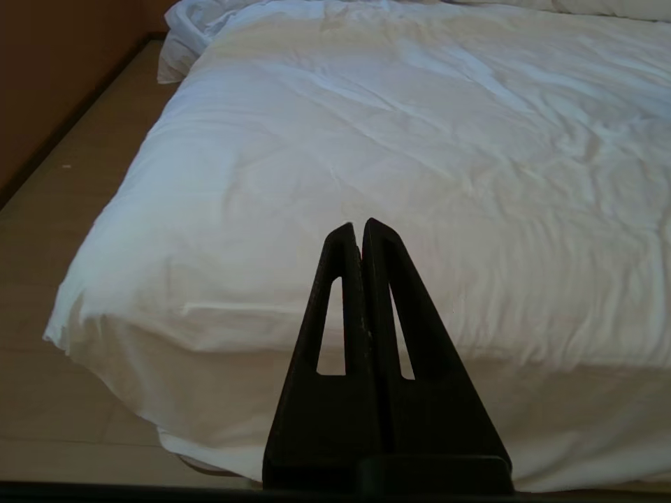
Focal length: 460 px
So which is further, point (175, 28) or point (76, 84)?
point (76, 84)
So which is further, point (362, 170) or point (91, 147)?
point (91, 147)
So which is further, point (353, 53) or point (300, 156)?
point (353, 53)
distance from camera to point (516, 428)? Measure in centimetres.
52.8
